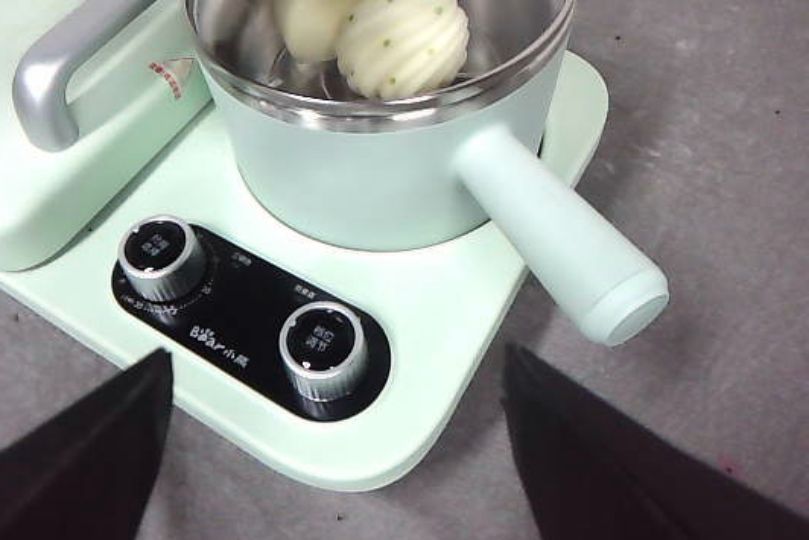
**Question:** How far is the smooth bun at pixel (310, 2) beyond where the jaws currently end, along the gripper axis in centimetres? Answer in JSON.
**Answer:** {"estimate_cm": 21.4}

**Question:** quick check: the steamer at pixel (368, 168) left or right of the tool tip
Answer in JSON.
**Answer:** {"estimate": "right"}

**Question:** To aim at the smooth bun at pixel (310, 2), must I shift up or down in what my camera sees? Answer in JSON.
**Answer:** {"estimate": "up"}

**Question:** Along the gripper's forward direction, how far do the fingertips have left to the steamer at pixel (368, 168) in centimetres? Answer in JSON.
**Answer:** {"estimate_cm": 14.2}

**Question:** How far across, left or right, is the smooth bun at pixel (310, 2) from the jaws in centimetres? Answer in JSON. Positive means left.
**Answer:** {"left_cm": 1.1}

